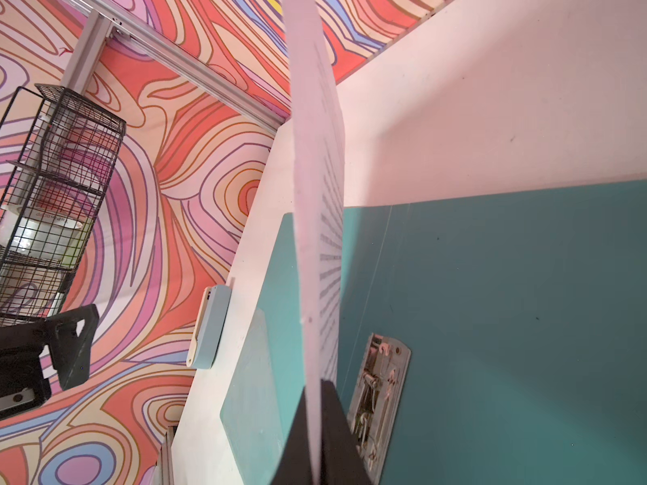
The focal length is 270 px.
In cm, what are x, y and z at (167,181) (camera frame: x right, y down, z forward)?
(-34.7, -12.7, 59.0)

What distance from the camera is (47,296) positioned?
485 mm

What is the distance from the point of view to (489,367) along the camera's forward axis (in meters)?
0.153

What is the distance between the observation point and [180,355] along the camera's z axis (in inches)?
24.58

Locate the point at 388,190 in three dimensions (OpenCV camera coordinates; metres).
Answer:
(0.062, -0.047, 0.267)

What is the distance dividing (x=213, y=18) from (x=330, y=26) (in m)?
0.222

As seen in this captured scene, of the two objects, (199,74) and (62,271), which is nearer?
(62,271)

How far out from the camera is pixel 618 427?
11.2cm

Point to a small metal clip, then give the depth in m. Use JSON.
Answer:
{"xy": [379, 403], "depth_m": 0.198}

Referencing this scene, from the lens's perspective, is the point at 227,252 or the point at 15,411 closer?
the point at 15,411

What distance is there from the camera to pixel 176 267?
611mm

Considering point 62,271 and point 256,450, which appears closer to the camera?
point 256,450

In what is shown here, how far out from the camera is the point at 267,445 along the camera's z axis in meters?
0.292

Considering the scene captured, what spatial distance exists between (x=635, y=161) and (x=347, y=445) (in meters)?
0.177

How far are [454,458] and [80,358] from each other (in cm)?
29.9

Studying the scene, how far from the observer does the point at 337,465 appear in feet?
0.198

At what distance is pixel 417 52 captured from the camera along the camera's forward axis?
302 millimetres

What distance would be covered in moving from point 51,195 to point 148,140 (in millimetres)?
194
